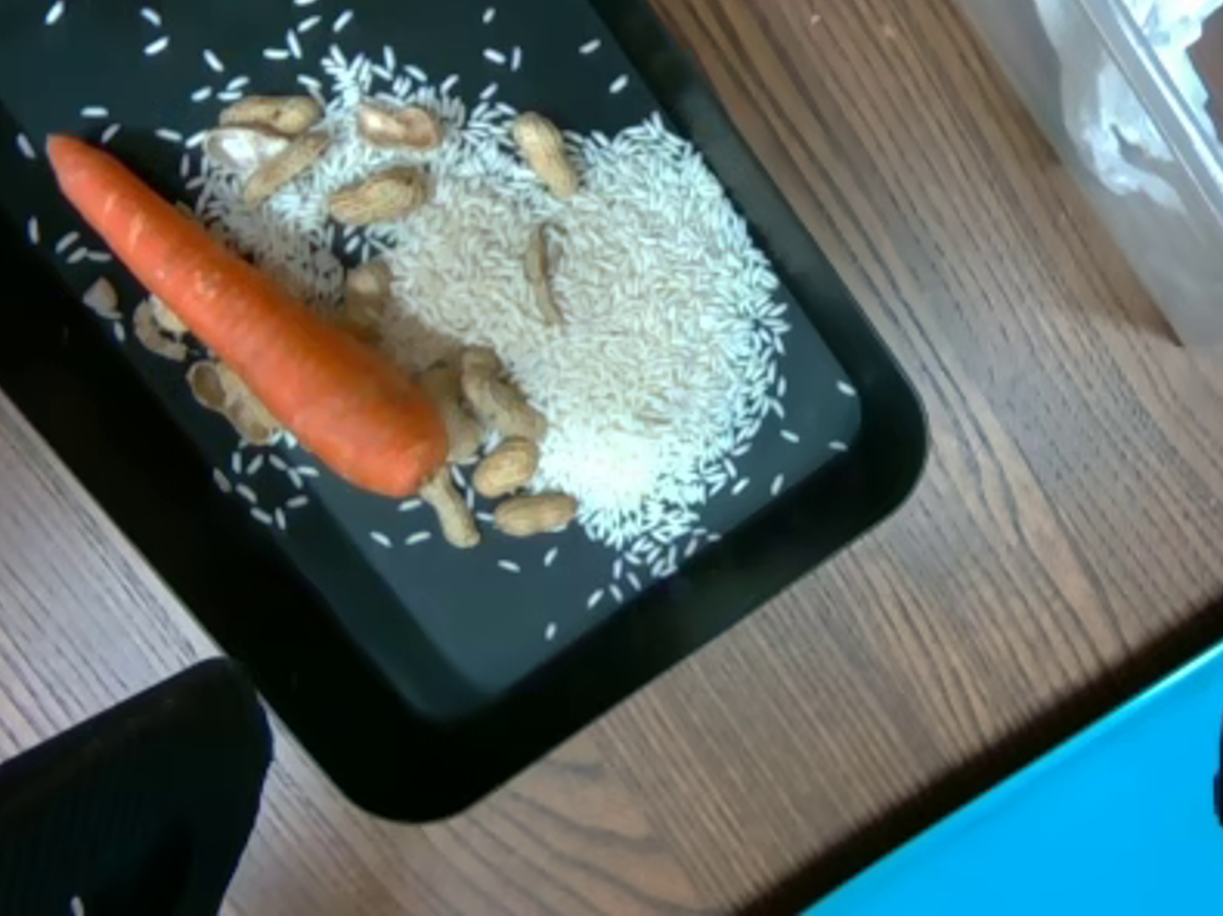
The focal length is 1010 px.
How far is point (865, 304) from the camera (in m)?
0.302
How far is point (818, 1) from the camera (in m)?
0.290
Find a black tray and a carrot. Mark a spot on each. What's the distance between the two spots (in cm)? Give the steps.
Black tray: pixel (422, 725), depth: about 30.6 cm
Carrot: pixel (326, 385), depth: about 26.2 cm
Difference in the image plane: about 10.6 cm
Depth difference = 30.6 - 26.2 = 4.4 cm
Distance = sqrt(difference in the image plane^2 + depth difference^2) = sqrt(10.6^2 + 4.4^2) = 11.5 cm
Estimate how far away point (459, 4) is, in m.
0.280
